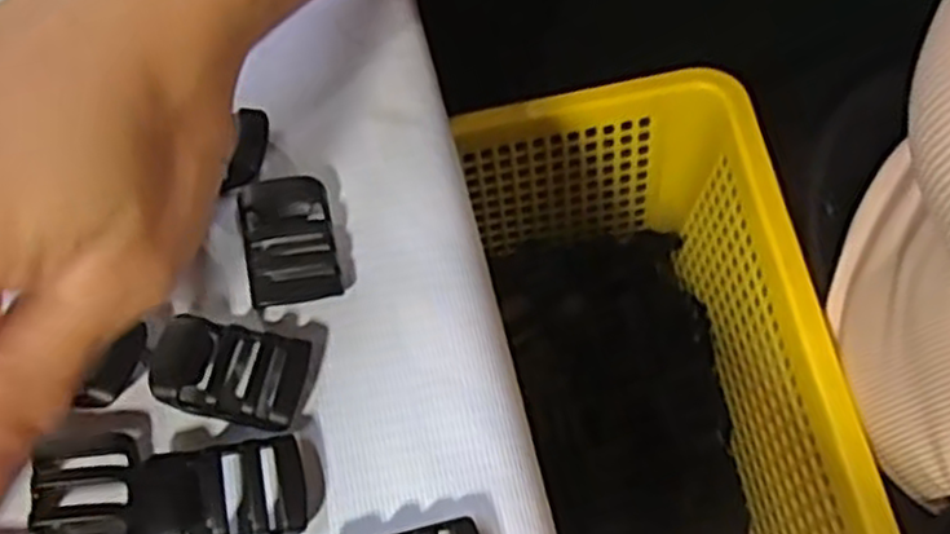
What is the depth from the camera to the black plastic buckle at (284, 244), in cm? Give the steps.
Edge pixels: (278, 176), (300, 306)
Real span parallel to the image plane ≈ 3.6 cm
Span in pixels = sqrt((300 - 278)^2 + (306 - 176)^2) = 132 px
Focal length ≈ 920 px
Depth = focal length * real span / span in pixels = 920 * 3.6 / 132 = 25.1 cm
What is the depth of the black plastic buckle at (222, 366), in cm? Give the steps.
Edge pixels: (147, 358), (312, 387)
Real span parallel to the image plane ≈ 4.3 cm
Span in pixels = sqrt((312 - 147)^2 + (387 - 358)^2) = 168 px
Depth = focal length * real span / span in pixels = 920 * 4.3 / 168 = 23.5 cm
